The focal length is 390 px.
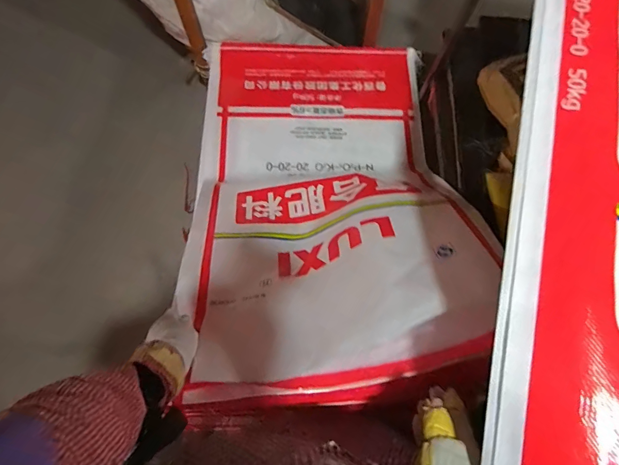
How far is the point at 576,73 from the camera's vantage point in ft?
1.286

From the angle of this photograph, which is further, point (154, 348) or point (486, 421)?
point (154, 348)

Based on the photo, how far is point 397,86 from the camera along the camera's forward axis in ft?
3.603

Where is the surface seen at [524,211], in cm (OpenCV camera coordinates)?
(20.8, -2.0, 36.4)

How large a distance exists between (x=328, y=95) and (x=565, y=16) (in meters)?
0.715

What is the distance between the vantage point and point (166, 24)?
1.058 m

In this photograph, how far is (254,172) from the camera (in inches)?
38.19

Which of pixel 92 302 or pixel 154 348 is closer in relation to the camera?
pixel 154 348

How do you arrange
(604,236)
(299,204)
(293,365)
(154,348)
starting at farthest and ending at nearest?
(299,204) > (293,365) > (154,348) > (604,236)

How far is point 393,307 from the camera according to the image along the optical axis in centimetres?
53.6

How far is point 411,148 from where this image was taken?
1.012 metres

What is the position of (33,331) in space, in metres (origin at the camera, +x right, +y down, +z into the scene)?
(-0.755, 0.271, 1.095)

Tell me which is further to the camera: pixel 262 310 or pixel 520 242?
pixel 262 310

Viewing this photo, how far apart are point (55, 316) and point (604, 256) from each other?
1.267 metres

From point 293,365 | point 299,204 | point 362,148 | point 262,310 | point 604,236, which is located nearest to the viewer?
point 604,236

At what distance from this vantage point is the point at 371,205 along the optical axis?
76.5cm

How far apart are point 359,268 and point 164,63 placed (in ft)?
3.675

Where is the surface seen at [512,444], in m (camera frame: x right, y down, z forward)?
(0.175, 0.182, 0.324)

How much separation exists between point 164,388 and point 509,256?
41.6 centimetres

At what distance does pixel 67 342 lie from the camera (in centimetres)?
110.7

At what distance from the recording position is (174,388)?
482mm

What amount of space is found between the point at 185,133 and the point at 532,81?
121.0 centimetres

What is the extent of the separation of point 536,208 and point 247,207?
600mm
